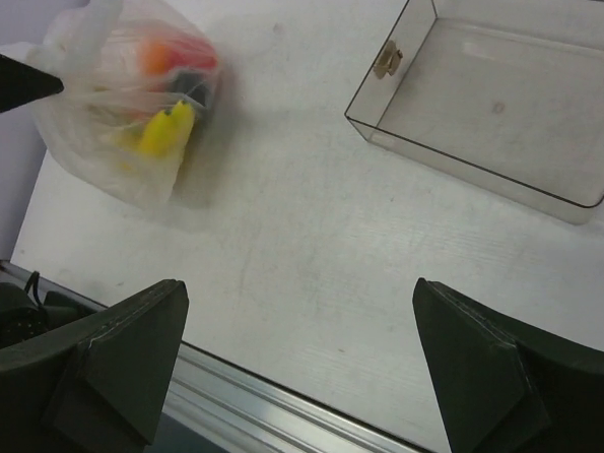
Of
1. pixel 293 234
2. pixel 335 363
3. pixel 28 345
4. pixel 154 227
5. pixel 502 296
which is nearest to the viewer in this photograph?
pixel 28 345

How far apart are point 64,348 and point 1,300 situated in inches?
21.47

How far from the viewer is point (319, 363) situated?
16.55 inches

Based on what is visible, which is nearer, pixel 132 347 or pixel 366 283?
pixel 132 347

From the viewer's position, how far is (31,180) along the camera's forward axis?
31.17 inches

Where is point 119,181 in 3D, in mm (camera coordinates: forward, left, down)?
(507, 233, -58)

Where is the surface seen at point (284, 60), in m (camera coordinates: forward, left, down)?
(0.530, 0.023, -0.220)

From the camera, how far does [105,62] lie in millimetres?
485

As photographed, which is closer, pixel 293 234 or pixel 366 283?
pixel 366 283

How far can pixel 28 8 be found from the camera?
2.422ft

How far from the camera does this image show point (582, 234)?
33.4cm

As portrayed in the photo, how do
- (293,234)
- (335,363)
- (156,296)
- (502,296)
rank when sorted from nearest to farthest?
1. (156,296)
2. (502,296)
3. (335,363)
4. (293,234)

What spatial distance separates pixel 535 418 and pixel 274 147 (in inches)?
18.27

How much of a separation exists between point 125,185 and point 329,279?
289mm

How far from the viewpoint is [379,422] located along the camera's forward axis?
1.241 feet

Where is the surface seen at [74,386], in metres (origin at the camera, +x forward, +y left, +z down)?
(0.077, 0.044, 0.031)

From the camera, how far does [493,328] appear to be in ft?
0.30

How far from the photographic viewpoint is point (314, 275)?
1.458ft

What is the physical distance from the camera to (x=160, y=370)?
0.401ft

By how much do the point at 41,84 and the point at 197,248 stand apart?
0.25 meters

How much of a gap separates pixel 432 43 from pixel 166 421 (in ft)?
1.80

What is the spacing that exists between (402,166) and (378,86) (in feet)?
0.28

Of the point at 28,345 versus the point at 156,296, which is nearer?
the point at 28,345
